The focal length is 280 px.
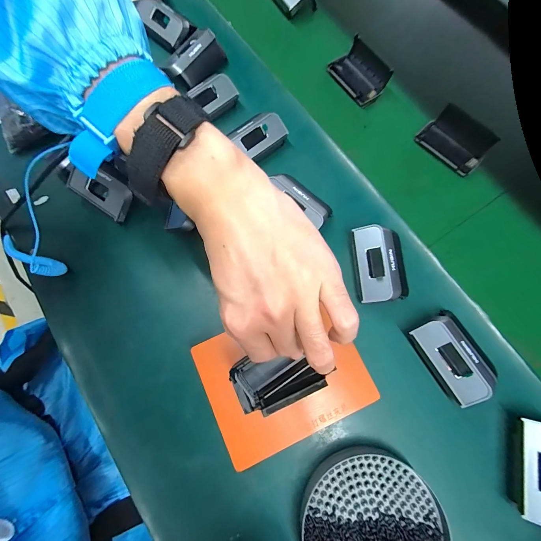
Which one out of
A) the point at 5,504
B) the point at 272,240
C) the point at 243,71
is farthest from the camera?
the point at 243,71

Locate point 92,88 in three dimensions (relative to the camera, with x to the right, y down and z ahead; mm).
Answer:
(-98, -100, 152)

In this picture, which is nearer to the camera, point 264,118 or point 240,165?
point 240,165

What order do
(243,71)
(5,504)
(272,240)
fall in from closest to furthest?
(272,240) → (5,504) → (243,71)

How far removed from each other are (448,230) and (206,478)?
349 mm

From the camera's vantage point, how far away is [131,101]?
0.512 feet

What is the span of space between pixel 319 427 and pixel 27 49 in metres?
0.312

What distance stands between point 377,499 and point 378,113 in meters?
0.401

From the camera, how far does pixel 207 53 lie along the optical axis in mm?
335

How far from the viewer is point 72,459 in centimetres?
33.1

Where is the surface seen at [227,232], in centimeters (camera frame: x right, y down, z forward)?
(-2.6, -2.3, 16.8)

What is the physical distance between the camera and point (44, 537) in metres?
0.235

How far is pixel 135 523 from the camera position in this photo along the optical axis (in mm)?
320

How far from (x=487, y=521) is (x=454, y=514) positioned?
2.9 cm

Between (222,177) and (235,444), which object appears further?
(235,444)

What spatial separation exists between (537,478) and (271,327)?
0.261m

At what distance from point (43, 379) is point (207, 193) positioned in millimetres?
378

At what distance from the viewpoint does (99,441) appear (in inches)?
13.80

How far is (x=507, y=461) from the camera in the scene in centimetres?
24.3

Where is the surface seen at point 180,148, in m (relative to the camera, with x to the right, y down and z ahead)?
(-0.053, -0.071, 0.162)

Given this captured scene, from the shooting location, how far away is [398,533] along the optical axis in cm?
22.2

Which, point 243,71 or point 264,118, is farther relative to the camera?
point 243,71

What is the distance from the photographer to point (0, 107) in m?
0.305
